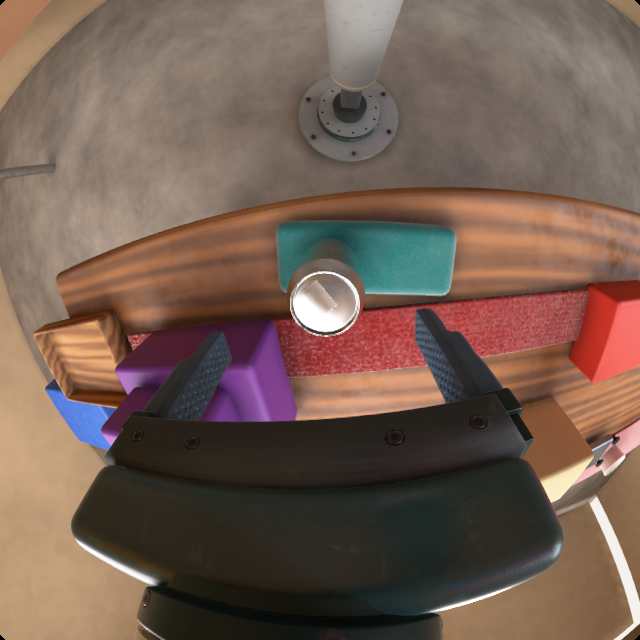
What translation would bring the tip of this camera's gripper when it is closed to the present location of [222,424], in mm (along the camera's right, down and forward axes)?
(-25, 19, -87)

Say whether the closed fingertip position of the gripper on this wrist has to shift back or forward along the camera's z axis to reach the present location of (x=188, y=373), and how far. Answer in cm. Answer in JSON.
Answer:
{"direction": "back", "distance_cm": 3.7}

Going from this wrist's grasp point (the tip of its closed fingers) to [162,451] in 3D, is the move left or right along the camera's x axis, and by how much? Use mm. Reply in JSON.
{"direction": "left", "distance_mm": 40}

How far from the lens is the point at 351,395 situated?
42.5 cm

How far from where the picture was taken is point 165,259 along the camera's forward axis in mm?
344

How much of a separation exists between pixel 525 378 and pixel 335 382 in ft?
1.18

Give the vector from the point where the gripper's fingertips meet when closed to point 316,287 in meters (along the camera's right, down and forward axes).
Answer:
(-0.001, -0.032, 0.034)

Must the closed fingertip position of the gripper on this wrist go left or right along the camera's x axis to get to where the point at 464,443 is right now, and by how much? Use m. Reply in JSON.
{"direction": "right", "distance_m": 0.033}

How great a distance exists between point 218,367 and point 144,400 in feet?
0.67

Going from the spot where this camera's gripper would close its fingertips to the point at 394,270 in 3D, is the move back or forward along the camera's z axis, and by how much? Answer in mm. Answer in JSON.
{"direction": "forward", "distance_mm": 153}

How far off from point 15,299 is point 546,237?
10.993 ft

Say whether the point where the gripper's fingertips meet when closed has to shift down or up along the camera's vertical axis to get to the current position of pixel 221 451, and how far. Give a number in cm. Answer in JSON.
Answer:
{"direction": "down", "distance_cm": 2.3}

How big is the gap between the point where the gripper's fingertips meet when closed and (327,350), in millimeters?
225

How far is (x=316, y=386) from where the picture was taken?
1.383ft

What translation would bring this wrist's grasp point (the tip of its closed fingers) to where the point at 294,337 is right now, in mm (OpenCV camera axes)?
(-34, 15, 216)

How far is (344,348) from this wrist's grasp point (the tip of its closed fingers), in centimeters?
22.4

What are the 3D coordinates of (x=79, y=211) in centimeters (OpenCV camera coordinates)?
(-139.4, -62.9, 103.6)

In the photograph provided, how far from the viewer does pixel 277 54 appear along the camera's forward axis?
724 mm

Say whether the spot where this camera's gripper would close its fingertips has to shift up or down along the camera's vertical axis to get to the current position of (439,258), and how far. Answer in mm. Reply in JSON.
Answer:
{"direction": "up", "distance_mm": 82}

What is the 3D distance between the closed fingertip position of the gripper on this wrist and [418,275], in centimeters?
20.3
